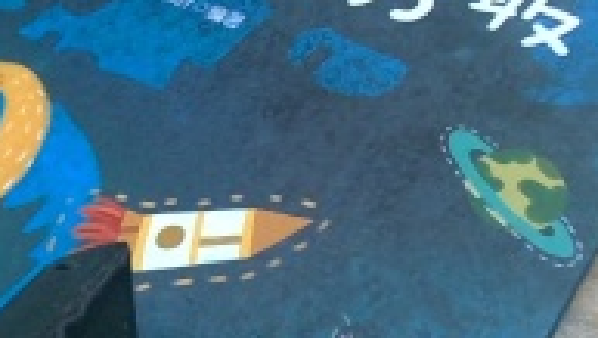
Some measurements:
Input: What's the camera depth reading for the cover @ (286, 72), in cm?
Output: About 12.4 centimeters.
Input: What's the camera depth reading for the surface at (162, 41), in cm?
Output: About 14.2 centimeters.
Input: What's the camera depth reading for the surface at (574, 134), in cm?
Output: About 10.2 centimeters.
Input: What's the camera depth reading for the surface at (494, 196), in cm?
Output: About 9.7 centimeters.
